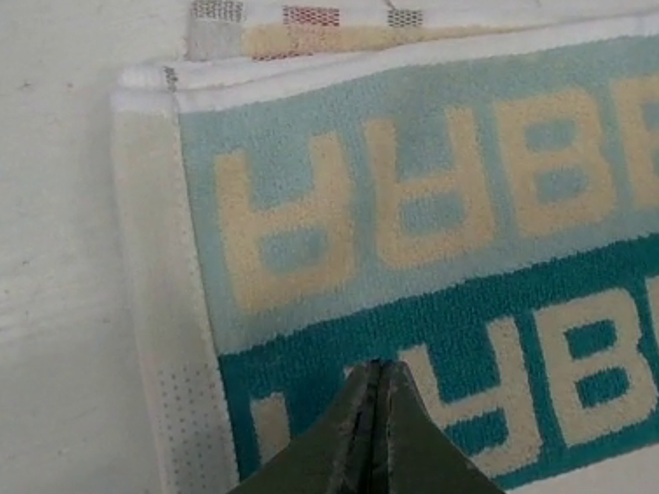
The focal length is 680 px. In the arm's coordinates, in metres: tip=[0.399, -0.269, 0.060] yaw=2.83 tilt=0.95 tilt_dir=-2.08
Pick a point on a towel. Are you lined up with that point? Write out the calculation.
Towel: at (572, 219)
Going straight down, the gripper lands at: (348, 360)
Gap right in the picture ~ 0.069 m
Gap up in the picture ~ 0.042 m
Picture right, in the arm's axes = (cos(yaw), sin(yaw)) = (cos(2.83), sin(2.83)) = (-0.952, 0.307)
Picture up, in the arm's axes = (-sin(yaw), cos(yaw)) = (-0.307, -0.952)
Move = gap right * picture right + gap up * picture up = 0.069 * (-0.952, 0.307) + 0.042 * (-0.307, -0.952) = (-0.079, -0.019) m
Target = tip + move = (0.399, -0.269) + (-0.079, -0.019) = (0.320, -0.288) m
Length of the move = sqrt((-0.079)**2 + (-0.019)**2) = 0.081 m
Lined up (within 0.02 m)? 0.081 >= 0.02, so no
